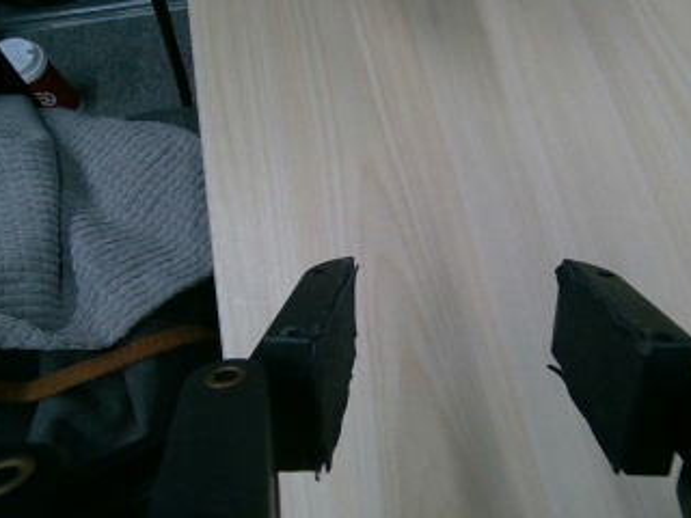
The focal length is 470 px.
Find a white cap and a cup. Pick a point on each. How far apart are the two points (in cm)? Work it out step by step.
White cap: pixel (24, 52), depth ≈ 83.2 cm
Cup: pixel (52, 91), depth ≈ 87.9 cm
Difference across the image ≈ 5.4 cm
Depth difference = 87.9 - 83.2 = 4.7 cm
Straight-line distance = √(difference across the image² + depth difference²) = √(5.4² + 4.7²) = 7.2 cm
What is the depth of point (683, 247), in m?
0.194
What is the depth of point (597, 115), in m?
0.214
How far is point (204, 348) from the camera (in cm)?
26.1
